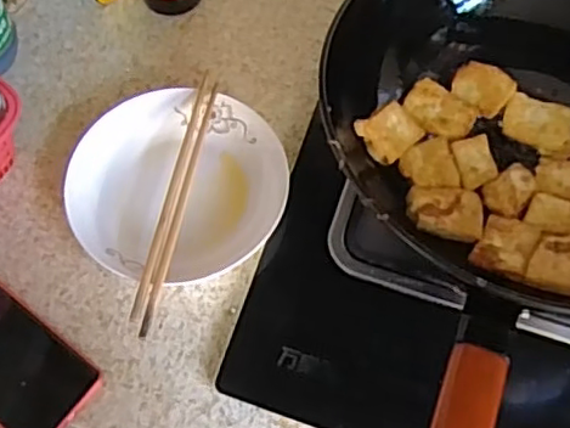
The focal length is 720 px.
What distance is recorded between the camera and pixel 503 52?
58.9cm

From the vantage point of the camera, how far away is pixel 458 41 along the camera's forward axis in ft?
1.73

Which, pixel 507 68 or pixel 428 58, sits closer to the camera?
pixel 428 58

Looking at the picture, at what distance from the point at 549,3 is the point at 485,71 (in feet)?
0.29

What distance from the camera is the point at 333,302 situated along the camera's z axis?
27.63 inches

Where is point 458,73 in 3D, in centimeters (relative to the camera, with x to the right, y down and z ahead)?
(14.0, -11.5, 59.5)

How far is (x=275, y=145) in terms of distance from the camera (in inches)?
24.34

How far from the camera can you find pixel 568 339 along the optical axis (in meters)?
0.57

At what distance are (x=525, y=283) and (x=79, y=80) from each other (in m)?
0.43

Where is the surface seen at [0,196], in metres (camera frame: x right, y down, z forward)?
(-0.248, -0.015, 0.614)

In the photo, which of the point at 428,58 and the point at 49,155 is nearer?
the point at 428,58

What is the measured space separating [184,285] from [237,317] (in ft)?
0.17

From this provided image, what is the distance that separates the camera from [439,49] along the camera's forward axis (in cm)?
52.7

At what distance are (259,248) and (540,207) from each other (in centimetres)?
21.4

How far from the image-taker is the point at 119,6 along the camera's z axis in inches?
27.89

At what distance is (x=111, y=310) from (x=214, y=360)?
0.303 ft

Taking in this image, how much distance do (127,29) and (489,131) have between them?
14.02 inches

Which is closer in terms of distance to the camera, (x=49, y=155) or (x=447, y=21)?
(x=447, y=21)

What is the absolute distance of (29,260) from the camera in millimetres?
590

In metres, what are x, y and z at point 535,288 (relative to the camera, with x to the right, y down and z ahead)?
(0.166, 0.049, 0.502)

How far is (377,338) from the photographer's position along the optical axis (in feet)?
2.33
